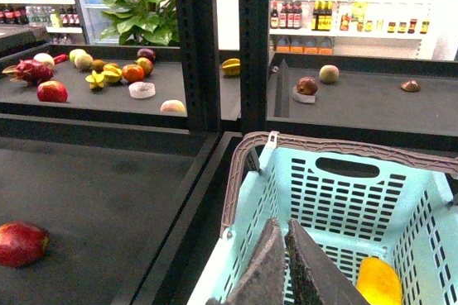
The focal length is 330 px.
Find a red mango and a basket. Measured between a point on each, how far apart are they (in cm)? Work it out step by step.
Red mango: at (19, 242), depth ≈ 56.9 cm
Basket: at (315, 205), depth ≈ 62.5 cm
Offset in the image plane ≈ 52.7 cm
Depth offset = 62.5 - 56.9 = 5.6 cm
Straight-line distance = √(offset in the image plane² + depth offset²) = √(52.7² + 5.6²) = 53.0 cm
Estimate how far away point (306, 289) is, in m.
0.079
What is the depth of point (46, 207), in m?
0.729
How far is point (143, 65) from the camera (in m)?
1.462
